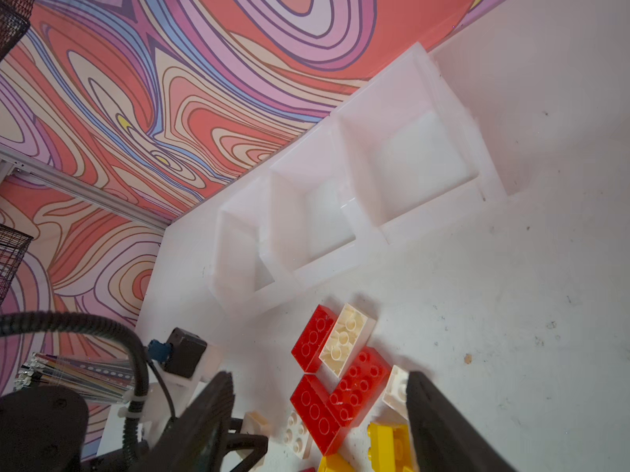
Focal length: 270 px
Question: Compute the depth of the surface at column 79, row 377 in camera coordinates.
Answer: 52.3 centimetres or so.

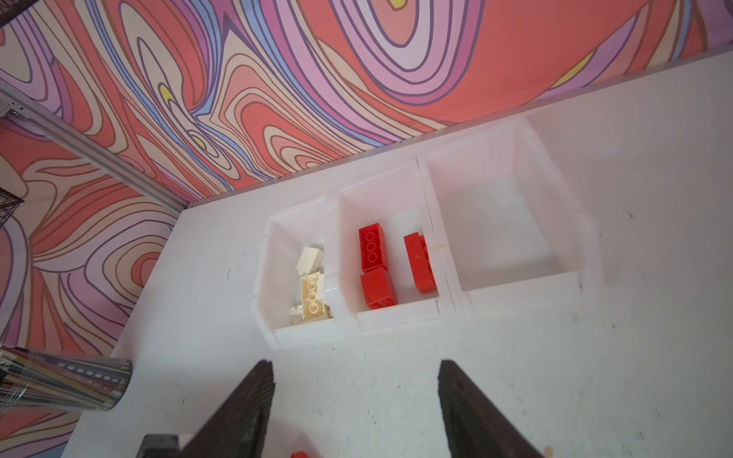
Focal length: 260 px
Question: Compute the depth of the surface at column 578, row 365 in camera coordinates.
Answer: 22.7 centimetres or so.

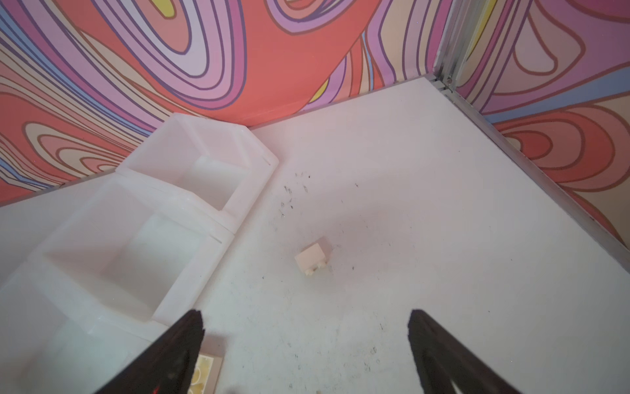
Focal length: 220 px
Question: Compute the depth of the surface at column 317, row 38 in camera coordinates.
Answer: 36.9 centimetres or so.

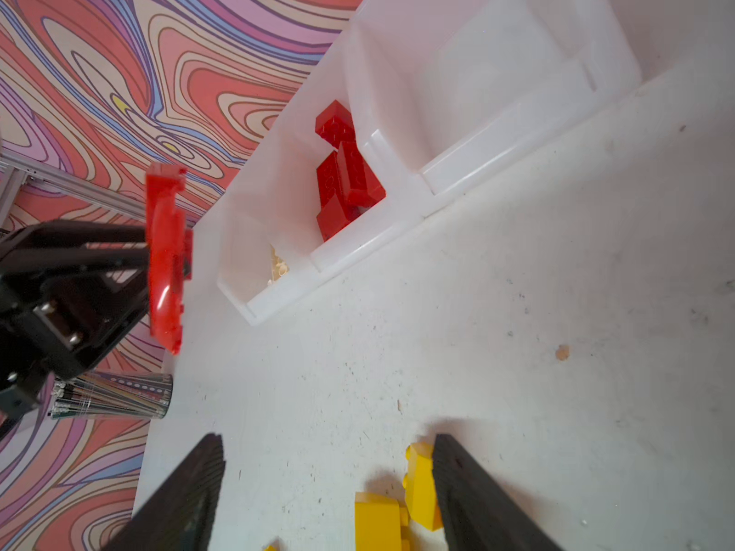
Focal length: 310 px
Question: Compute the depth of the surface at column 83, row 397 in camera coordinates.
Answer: 47.4 centimetres or so.

